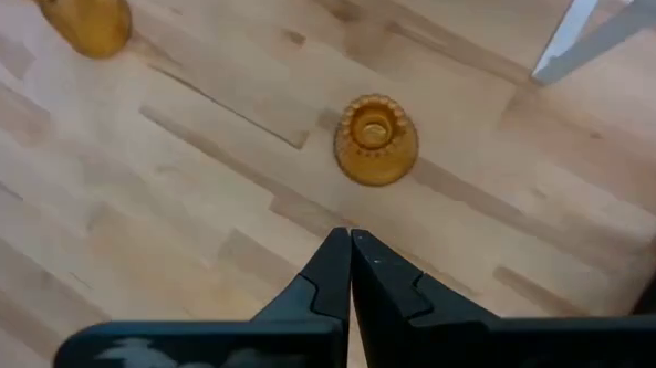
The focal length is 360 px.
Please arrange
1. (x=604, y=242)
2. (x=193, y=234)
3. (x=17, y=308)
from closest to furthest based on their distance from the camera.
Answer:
(x=604, y=242) → (x=193, y=234) → (x=17, y=308)

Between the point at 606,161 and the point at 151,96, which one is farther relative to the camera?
the point at 151,96

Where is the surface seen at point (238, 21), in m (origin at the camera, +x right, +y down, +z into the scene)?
(-0.081, -0.147, 0.325)

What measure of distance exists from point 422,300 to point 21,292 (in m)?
0.439

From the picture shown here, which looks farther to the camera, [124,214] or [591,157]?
[124,214]

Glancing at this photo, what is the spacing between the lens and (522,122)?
28.4 centimetres

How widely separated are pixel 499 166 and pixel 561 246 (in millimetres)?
77

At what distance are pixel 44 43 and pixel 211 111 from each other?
19.5 cm

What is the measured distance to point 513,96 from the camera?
286 millimetres

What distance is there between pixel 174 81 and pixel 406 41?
21.2cm

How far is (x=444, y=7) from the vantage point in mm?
298

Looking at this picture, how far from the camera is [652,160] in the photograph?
10.57 inches

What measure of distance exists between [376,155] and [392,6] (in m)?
0.159

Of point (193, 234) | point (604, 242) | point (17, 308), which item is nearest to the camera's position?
point (604, 242)

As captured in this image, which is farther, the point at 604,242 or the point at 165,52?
the point at 165,52

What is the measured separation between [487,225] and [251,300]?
20.6 cm

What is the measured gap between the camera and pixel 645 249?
10.52 inches

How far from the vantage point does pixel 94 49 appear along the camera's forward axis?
332 millimetres

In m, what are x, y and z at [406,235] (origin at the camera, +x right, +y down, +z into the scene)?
(0.064, 0.042, 0.295)

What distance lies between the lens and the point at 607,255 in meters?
0.271

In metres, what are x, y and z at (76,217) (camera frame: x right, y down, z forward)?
(-0.244, 0.032, 0.344)

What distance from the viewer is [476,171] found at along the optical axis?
0.947 feet

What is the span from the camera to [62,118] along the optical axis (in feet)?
1.145
